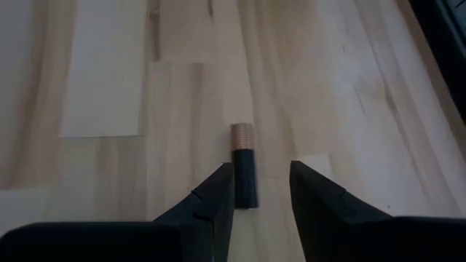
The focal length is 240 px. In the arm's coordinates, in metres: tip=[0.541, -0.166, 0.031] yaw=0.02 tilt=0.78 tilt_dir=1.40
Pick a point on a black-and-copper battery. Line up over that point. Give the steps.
Black-and-copper battery: pixel (246, 202)
Going straight down, the gripper lands at: (245, 182)
Error right in the picture ≈ 0.001 m
Error up in the picture ≈ -0.011 m
Picture right, in the arm's axes = (cos(yaw), sin(yaw)) = (cos(0.02), sin(0.02)) = (1.000, 0.020)
Picture up, in the arm's axes = (-sin(yaw), cos(yaw)) = (-0.020, 1.000)
Move = error right × picture right + error up × picture up = 0.001 × (1.000, 0.020) + (-0.011) × (-0.020, 1.000) = (0.001, -0.011) m
New position = tip + move = (0.541, -0.166) + (0.001, -0.011) = (0.542, -0.177) m
Length of the move = √(0.001² + (-0.011)²) = 0.011 m
Lined up to begin with (within 0.02 m)? 0.011 < 0.02, so yes
